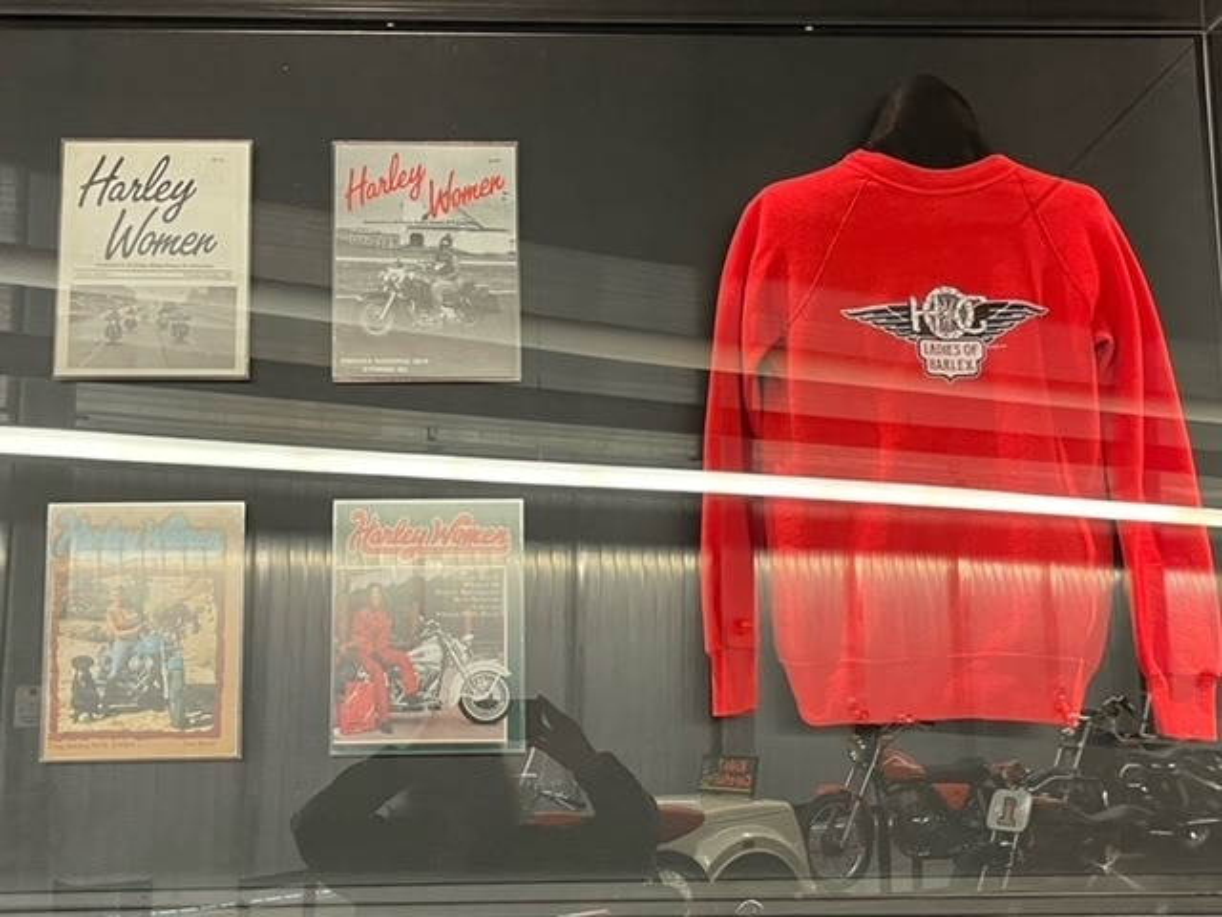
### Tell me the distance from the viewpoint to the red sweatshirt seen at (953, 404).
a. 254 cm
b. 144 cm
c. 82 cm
a

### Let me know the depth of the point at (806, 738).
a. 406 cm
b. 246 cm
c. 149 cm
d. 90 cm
b

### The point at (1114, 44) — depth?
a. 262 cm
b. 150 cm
a

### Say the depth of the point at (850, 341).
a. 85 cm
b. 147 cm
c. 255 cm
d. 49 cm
c

